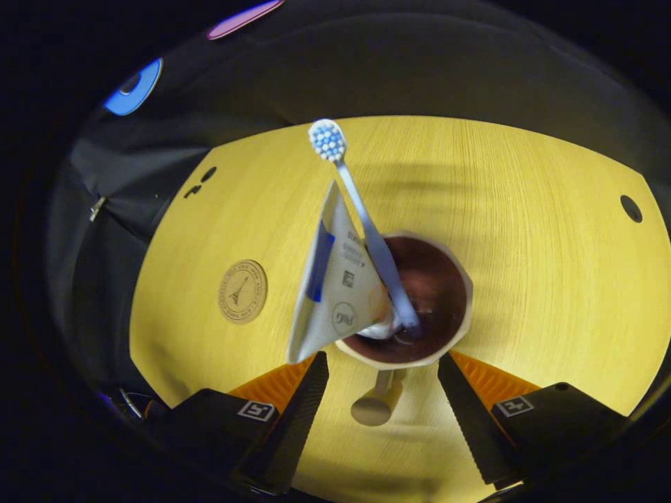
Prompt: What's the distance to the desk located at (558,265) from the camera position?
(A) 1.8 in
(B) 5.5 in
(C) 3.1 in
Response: (B)

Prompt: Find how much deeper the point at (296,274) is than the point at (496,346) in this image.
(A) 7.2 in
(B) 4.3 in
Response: (B)

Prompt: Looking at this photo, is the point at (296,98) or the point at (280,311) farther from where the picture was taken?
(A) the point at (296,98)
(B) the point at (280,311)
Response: (A)

